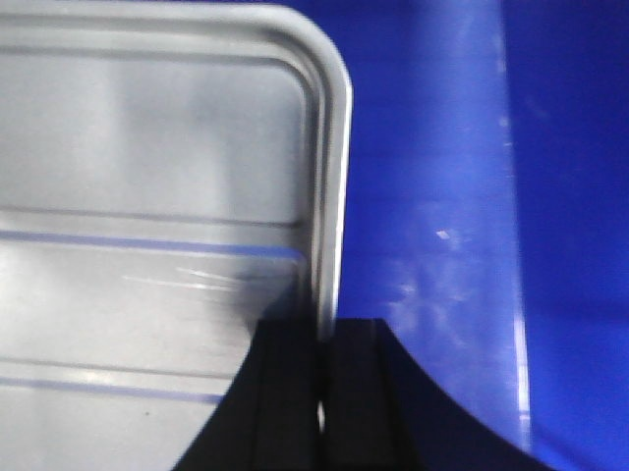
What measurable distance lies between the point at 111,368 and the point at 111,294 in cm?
2.1

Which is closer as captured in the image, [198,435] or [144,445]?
[198,435]

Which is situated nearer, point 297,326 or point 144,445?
point 297,326

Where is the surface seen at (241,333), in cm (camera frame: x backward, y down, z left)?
(-12.6, 2.9, 1.9)

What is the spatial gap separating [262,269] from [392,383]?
0.047 m

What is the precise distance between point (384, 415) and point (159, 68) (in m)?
0.087

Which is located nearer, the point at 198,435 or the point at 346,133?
the point at 198,435

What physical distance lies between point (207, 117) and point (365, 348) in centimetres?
6.2

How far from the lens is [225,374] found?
0.130m

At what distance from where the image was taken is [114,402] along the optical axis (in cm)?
13.5

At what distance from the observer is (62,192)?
121 mm

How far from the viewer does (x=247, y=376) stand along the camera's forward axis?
89mm

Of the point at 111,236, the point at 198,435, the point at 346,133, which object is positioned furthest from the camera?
the point at 111,236

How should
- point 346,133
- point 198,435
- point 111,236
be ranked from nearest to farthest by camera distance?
point 198,435 < point 346,133 < point 111,236

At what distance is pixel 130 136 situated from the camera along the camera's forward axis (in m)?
0.116

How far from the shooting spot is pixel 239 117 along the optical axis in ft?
0.366

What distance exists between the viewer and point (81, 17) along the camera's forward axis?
104 mm

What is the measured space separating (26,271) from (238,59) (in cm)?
7.8

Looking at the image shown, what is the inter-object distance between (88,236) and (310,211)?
57 millimetres

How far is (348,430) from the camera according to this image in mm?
77

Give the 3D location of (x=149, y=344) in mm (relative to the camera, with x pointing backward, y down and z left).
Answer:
(-129, 33, 43)

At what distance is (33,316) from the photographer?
130mm

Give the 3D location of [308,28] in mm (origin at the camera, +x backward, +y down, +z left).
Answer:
(-98, -38, 1)
